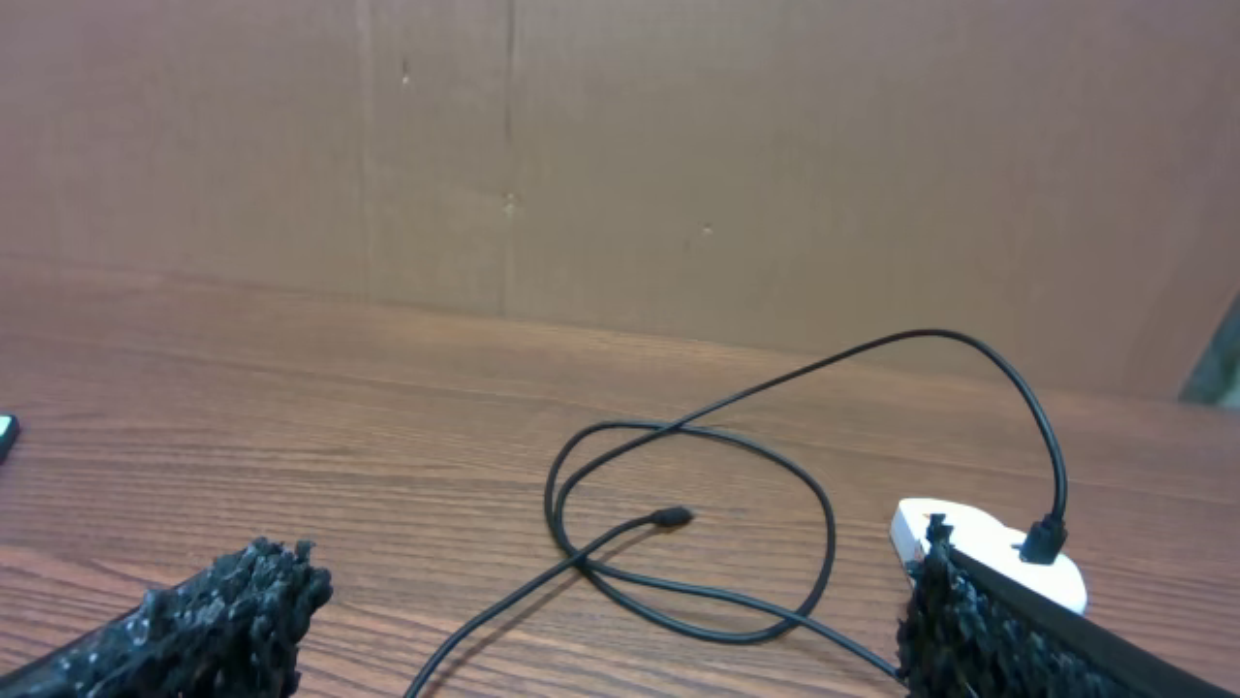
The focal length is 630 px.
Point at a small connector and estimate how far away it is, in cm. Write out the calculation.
Pixel: (1049, 534)
Opposite edges: (1033, 563), (1055, 520)
Size in pixels = √((1055 − 1033)² + (563 − 520)²) = 48 px
Actual size ≈ 2.3 cm
Distance = focal length × actual size / size in pixels = 630 × 2.3 / 48 = 30.2 cm
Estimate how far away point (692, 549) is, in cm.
36.3
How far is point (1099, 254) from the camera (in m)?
0.557
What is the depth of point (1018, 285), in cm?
57.6
